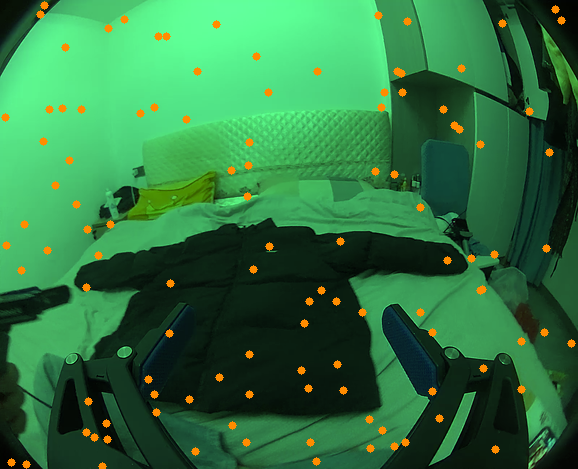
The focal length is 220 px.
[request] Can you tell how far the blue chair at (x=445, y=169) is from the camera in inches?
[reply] Seen from the camera, the blue chair at (x=445, y=169) lies at a depth of 35.0 in.
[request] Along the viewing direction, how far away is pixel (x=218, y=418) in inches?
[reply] The camera's distance to pixel (x=218, y=418) comes out to 9.9 in.
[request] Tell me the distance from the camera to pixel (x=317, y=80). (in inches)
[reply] Measured from the camera, pixel (x=317, y=80) is 44.5 in away.
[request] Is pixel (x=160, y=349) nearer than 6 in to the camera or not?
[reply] yes
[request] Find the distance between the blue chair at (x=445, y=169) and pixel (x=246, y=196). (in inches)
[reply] distance from the blue chair at (x=445, y=169) to pixel (x=246, y=196) is roughly 46.4 in
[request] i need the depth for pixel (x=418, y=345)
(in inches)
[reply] The range from the camera to pixel (x=418, y=345) is 2.9 in.
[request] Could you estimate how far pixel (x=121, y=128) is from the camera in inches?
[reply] The range from the camera to pixel (x=121, y=128) is 48.7 in.
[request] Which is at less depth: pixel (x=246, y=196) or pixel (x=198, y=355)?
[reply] For pixel (x=246, y=196) versus pixel (x=198, y=355), closer to the camera is pixel (x=198, y=355).
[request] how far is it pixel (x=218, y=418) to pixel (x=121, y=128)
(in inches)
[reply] Pixel (x=218, y=418) and pixel (x=121, y=128) sit about 77.8 in from each other.
